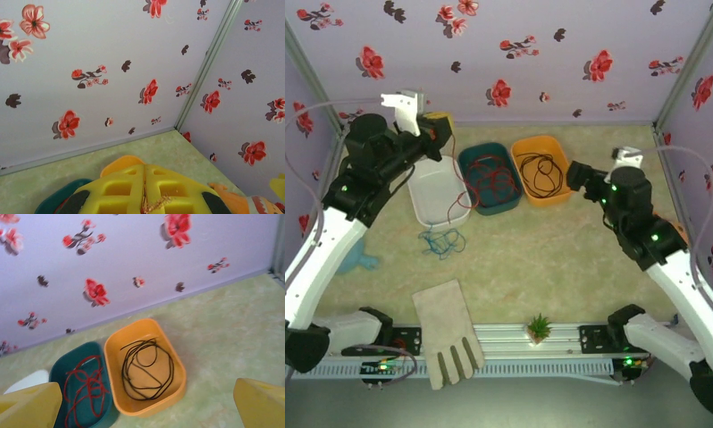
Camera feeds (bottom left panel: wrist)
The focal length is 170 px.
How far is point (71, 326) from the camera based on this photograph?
0.714 m

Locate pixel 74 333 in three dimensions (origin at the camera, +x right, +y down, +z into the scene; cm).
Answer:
(-28.7, 4.9, 71.2)

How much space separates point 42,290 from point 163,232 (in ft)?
1.440

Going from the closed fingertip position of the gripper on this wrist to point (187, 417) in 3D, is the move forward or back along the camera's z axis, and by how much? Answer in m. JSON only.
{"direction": "forward", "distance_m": 0.260}

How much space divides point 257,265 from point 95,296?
56.2 cm

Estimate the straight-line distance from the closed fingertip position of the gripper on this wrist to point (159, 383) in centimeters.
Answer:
34.7

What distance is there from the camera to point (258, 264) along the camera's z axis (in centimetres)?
56.7

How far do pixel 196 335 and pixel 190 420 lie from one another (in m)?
0.214

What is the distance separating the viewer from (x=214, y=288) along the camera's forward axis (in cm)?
59.1

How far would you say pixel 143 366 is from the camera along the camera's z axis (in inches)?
18.37

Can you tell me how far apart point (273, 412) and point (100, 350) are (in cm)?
44.7

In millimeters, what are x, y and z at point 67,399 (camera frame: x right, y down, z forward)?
(-212, 216, 475)

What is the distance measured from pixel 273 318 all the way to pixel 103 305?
0.527 metres

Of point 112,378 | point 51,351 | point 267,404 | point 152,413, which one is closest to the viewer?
point 267,404

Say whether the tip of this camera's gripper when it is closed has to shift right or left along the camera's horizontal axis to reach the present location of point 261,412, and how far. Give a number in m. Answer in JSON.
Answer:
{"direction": "right", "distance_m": 0.048}

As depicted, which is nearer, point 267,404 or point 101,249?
point 267,404

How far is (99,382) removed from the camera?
18.79 inches

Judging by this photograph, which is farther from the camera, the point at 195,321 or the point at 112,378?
the point at 195,321

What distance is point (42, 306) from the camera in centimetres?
63.8

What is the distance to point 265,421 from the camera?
0.071m

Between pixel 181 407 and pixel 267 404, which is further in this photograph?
pixel 181 407

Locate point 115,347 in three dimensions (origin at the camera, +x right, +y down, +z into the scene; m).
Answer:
(-0.084, 0.077, 0.512)

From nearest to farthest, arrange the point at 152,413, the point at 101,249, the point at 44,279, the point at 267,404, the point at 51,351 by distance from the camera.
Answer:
the point at 267,404 < the point at 152,413 < the point at 101,249 < the point at 44,279 < the point at 51,351

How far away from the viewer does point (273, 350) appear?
0.380 meters

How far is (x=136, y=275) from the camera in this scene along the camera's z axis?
57.4cm

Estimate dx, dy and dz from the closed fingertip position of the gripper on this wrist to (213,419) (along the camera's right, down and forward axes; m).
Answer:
(0.134, 0.155, 0.242)

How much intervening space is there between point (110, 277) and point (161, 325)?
22.9cm
